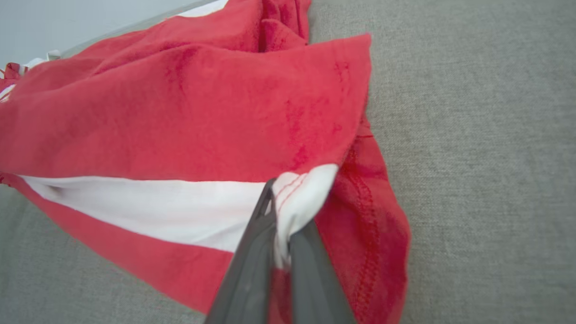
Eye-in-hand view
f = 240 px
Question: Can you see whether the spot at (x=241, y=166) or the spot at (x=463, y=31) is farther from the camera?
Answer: spot at (x=463, y=31)

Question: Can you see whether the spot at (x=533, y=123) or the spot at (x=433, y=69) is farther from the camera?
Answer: spot at (x=433, y=69)

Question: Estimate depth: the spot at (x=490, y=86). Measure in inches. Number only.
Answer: 5

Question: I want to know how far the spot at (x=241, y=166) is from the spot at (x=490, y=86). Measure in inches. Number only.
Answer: 6

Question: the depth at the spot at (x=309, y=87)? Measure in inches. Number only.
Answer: 5

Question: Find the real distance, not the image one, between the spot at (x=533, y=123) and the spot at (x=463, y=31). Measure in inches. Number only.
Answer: 3

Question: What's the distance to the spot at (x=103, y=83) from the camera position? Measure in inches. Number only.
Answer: 5

